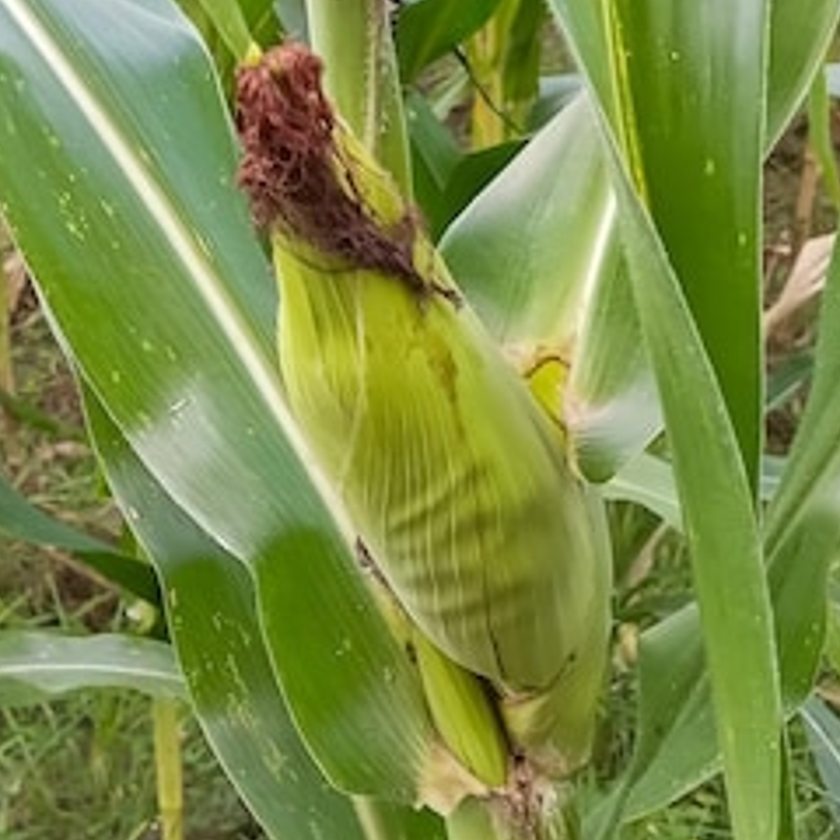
What length does the green corn husk seen at (428,418) have? [cm]

Roughly 22.0 centimetres.

Ignore everything else; how wide is the green corn husk seen at (428,418)? [cm]

Roughly 6.1 centimetres.

For this image, determine the depth of the green corn husk seen at (428,418). [cm]

Roughly 74.8 centimetres.

